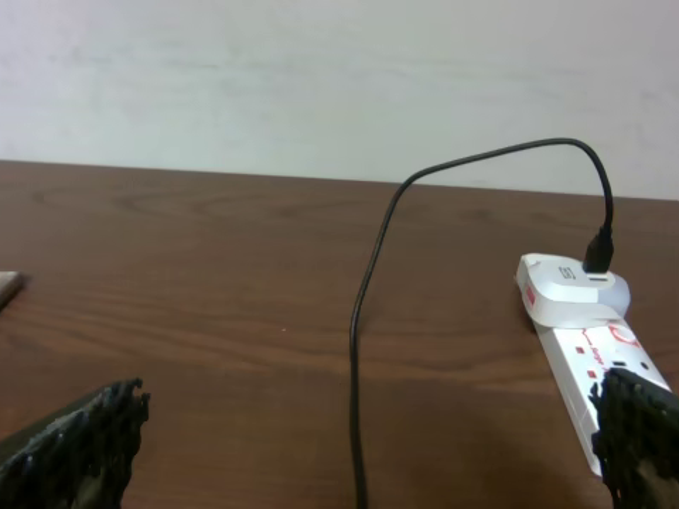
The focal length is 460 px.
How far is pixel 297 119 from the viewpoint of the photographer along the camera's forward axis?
58.8cm

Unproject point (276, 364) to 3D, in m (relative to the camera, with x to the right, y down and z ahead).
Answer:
(-0.045, 0.079, 0.332)

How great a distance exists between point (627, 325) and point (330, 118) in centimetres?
40.5

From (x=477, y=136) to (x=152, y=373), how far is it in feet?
1.501

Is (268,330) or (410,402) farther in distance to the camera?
(268,330)

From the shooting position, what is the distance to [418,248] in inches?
18.48

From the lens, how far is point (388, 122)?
0.576 metres

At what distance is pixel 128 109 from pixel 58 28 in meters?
0.115

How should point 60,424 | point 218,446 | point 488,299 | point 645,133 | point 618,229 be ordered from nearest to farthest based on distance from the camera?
point 60,424
point 218,446
point 488,299
point 618,229
point 645,133

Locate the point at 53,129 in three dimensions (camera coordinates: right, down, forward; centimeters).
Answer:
(-38.8, -17.0, 63.2)

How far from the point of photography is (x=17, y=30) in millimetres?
572

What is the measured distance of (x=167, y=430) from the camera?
28.5 cm

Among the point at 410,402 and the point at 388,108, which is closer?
the point at 410,402

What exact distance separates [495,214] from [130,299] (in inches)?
15.70

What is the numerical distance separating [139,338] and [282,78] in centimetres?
35.9

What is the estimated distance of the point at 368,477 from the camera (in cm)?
25.8

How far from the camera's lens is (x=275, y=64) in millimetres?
557

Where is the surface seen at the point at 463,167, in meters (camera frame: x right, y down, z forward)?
(0.163, -0.115, 0.598)

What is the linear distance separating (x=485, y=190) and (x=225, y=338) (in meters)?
0.396

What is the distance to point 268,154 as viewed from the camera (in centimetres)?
61.6

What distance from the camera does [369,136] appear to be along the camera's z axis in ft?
1.930

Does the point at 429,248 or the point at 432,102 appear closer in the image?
the point at 429,248

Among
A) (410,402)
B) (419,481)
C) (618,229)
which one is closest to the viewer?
(419,481)
